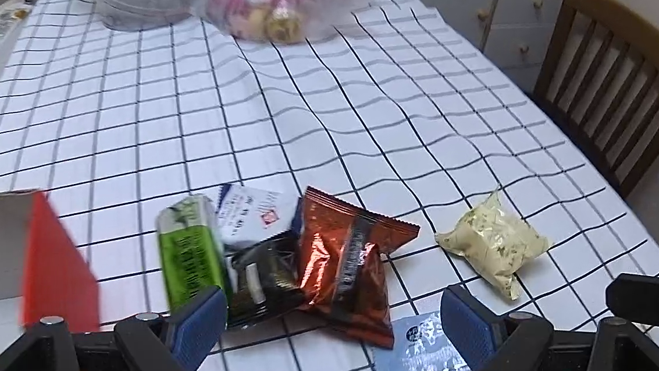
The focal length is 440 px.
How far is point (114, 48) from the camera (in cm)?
51.9
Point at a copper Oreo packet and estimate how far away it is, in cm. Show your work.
Location: (344, 240)
Endpoints: (335, 327), (362, 208)
Apparent span = sqrt((362 - 335)^2 + (327 - 208)^2) = 122 px
Real span: about 8.2 cm
Distance = focal length * real span / apparent span = 440 * 8.2 / 122 = 29.6 cm
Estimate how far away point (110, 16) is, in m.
0.544
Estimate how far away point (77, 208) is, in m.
0.335
